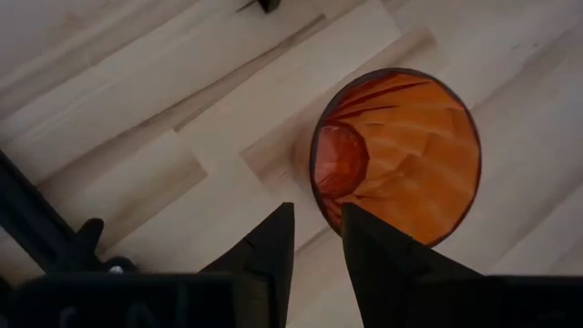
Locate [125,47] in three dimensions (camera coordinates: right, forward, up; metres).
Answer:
(-0.125, 0.216, 0.088)

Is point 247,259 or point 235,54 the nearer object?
point 247,259

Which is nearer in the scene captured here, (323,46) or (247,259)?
(247,259)

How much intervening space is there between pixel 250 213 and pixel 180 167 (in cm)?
6.5

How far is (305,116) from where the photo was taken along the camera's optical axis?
244 millimetres

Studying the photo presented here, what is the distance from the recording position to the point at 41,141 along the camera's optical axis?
0.209 meters

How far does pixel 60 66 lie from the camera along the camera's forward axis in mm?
209

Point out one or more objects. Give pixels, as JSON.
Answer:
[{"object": "dark-orange tumbler", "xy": [400, 156]}]

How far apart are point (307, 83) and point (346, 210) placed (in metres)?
0.167

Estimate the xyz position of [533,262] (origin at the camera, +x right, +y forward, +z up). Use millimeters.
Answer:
(242, 295, -97)

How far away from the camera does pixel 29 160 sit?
8.18 inches

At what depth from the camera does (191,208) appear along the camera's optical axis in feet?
0.754

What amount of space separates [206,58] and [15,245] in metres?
0.188

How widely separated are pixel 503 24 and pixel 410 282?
32.1cm

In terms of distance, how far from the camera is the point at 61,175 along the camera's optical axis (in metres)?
0.212

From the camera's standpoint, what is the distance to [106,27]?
214 mm

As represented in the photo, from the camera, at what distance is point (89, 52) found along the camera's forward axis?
0.212m
